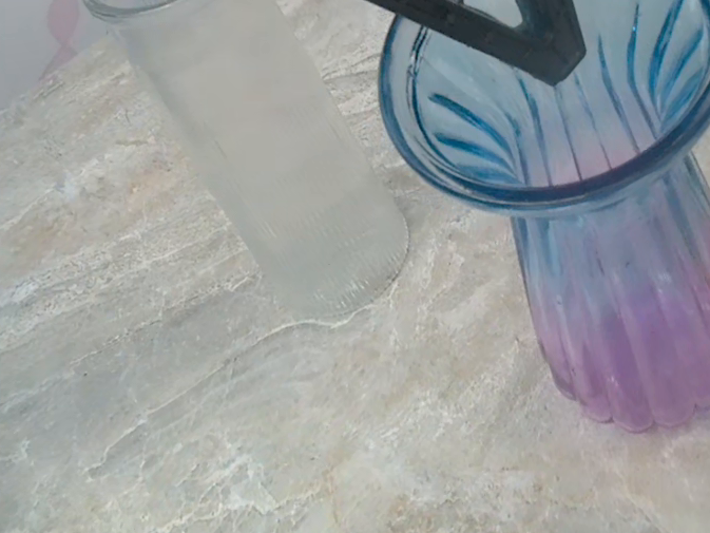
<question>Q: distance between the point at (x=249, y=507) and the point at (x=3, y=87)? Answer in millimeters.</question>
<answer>509 millimeters</answer>
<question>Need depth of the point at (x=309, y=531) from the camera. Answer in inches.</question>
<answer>15.0 inches</answer>
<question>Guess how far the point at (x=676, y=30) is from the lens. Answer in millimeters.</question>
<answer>198 millimeters</answer>
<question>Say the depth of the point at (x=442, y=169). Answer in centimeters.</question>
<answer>20.4 centimeters</answer>
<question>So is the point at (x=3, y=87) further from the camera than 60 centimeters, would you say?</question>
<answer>yes</answer>
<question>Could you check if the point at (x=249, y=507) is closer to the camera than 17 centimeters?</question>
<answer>no</answer>
